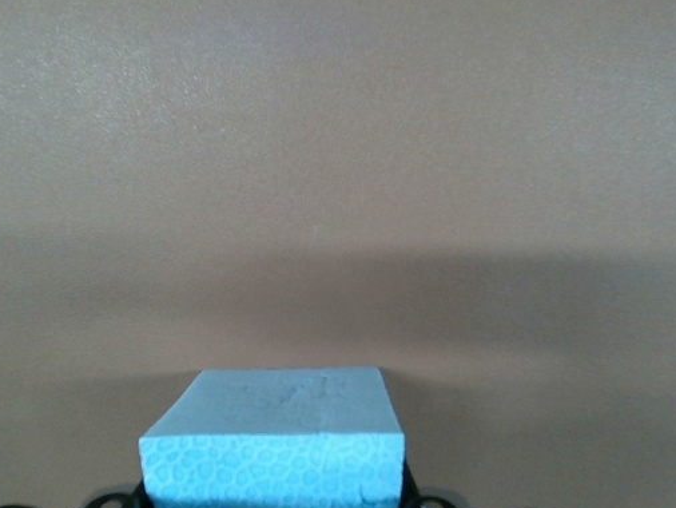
The point at (x=552, y=395) is how far from the camera? Use centimeters. Leave out the unit.
Answer: 17.5
How far is the point at (x=648, y=320) from where the picture was taken? Use centimeters. Leave out the unit.
Answer: 17.3
How far back from the lens is the point at (x=361, y=214)? Use centimeters. Leave out the unit.
Answer: 16.6
Is the camera more than 8cm away from the point at (x=254, y=75)? Yes or no?
Answer: Yes.
What's the range from the camera to the point at (x=545, y=354)? Use centimeters. Leave out the unit.
Answer: 17.3
